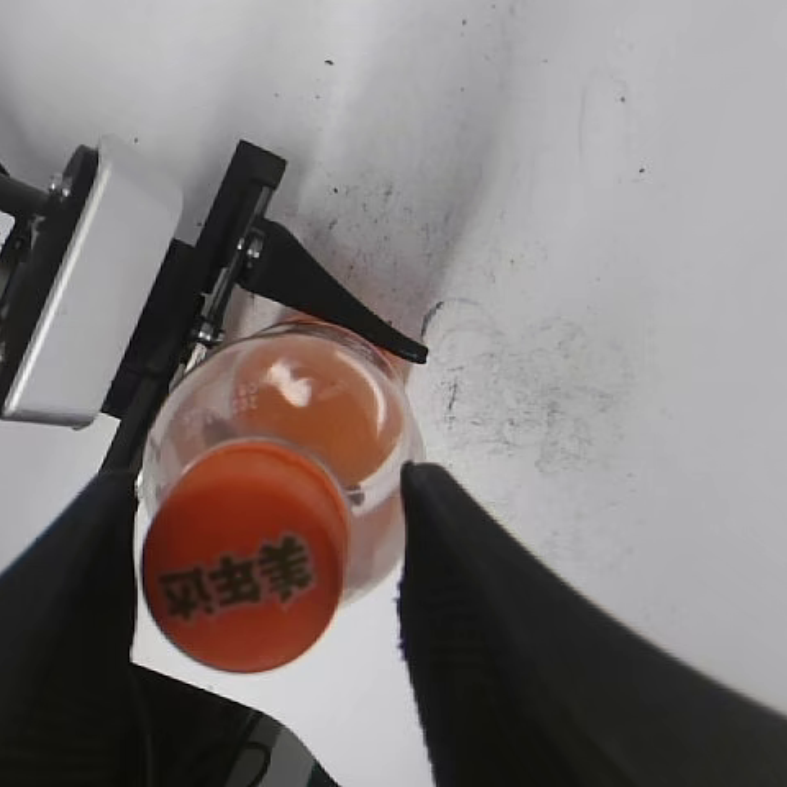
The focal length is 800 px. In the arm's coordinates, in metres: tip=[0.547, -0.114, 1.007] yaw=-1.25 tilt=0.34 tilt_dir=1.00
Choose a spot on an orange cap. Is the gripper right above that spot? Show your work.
Orange cap: pixel (243, 556)
Going straight down, the gripper lands at: (268, 531)
Gap right in the image ≈ -0.001 m
Gap up in the image ≈ 0.001 m
Image right, in the arm's axes = (cos(yaw), sin(yaw)) = (cos(-1.25), sin(-1.25)) = (0.315, -0.949)
Image up, in the arm's axes = (-sin(yaw), cos(yaw)) = (0.949, 0.315)
Move = gap right · image right + gap up · image up = -0.001 · (0.315, -0.949) + 0.001 · (0.949, 0.315) = (0.001, 0.001) m
New position = tip + move = (0.547, -0.114) + (0.001, 0.001) = (0.548, -0.113) m
Distance to move = √(0.001² + 0.001²) = 0.001 m
Lined up (within 0.02 m)? 0.001 < 0.02, so yes
